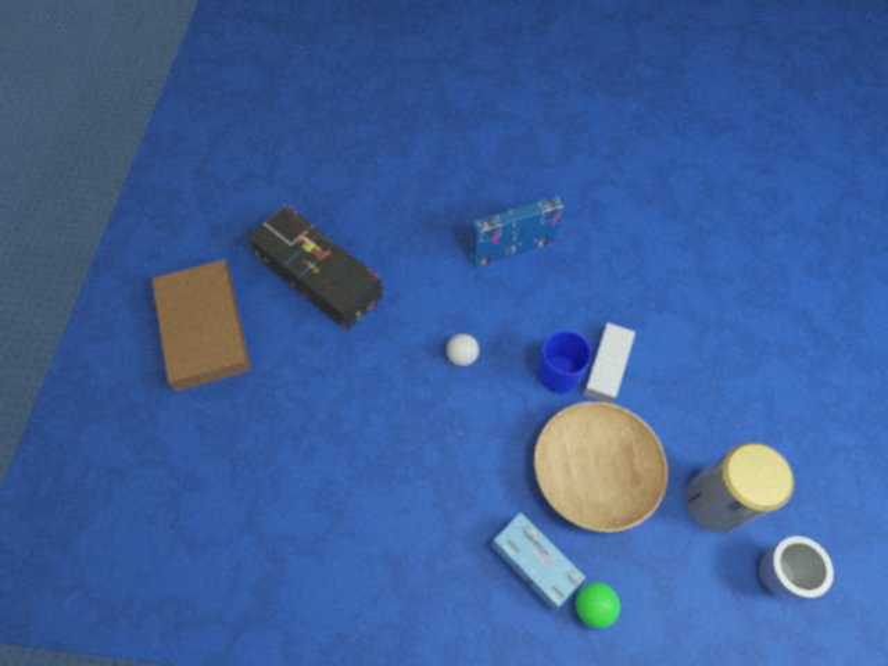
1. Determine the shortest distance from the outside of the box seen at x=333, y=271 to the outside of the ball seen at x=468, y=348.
4.3 inches
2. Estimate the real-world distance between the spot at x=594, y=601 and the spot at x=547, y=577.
2.0 inches
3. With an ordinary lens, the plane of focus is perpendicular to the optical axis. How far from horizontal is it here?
27 degrees
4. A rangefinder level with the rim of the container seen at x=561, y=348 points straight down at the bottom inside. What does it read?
2.4 inches
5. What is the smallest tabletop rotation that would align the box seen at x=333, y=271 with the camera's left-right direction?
41 degrees
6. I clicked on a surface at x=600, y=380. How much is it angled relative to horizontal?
0 degrees
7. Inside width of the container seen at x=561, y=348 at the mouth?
2.0 inches
